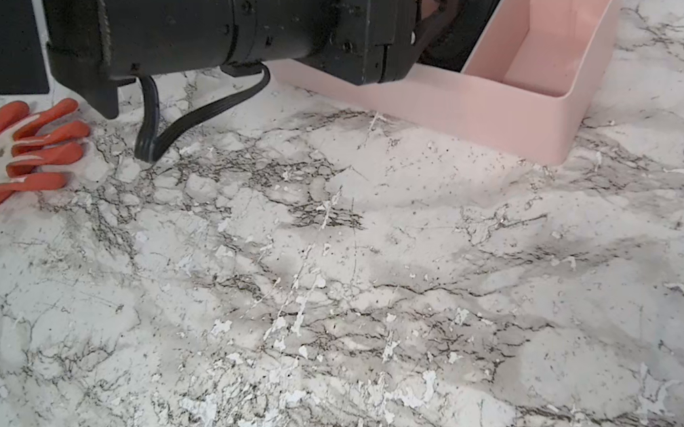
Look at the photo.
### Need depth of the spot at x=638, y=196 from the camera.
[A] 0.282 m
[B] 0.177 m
[A] 0.282 m

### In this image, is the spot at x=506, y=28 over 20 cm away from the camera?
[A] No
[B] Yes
[B] Yes

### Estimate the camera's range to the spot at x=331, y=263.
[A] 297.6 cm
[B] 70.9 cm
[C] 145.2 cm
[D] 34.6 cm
[D] 34.6 cm

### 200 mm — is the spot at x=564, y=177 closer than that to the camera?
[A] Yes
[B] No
[B] No

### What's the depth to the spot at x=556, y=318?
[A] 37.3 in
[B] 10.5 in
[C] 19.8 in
[B] 10.5 in

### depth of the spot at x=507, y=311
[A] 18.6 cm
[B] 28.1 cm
[B] 28.1 cm

